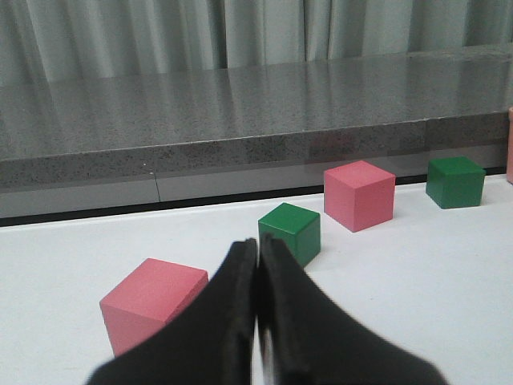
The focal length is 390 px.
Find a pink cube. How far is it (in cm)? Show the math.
Position in the image: (358, 188)
Edge pixels: (324, 196), (393, 195)
Size in the image = √((393 - 324)² + (196 - 195)²) = 69 px
True size ≈ 8.2 cm
Depth = focal length · true size / size in the image = 390 · 8.2 / 69 = 46.3 cm
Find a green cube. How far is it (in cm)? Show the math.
Position in the image: (292, 224)
Edge pixels: (269, 212), (320, 246)
Size in the image = √((320 - 269)² + (246 - 212)²) = 61 px
True size ≈ 6.7 cm
Depth = focal length · true size / size in the image = 390 · 6.7 / 61 = 42.8 cm
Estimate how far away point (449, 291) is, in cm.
36.6
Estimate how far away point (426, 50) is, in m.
1.20
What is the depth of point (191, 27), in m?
1.11
